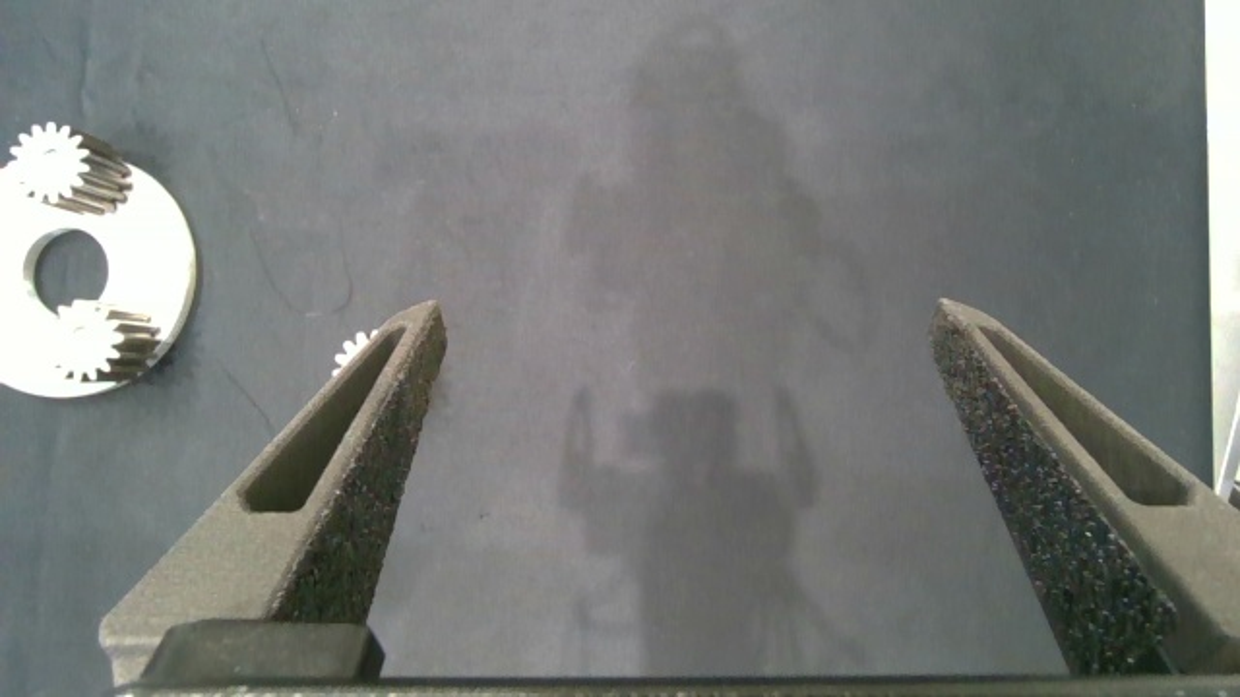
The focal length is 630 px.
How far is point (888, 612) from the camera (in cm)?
32.3
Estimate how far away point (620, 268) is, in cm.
34.2
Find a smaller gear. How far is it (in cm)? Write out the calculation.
Pixel: (109, 341)
Edges: (106, 379), (109, 306)
Size in the image = sqrt((109 - 106)^2 + (379 - 306)^2) = 73 px
Actual size ≈ 3.8 cm
Distance = focal length * actual size / size in the image = 630 * 3.8 / 73 = 32.8 cm
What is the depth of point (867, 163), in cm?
33.8
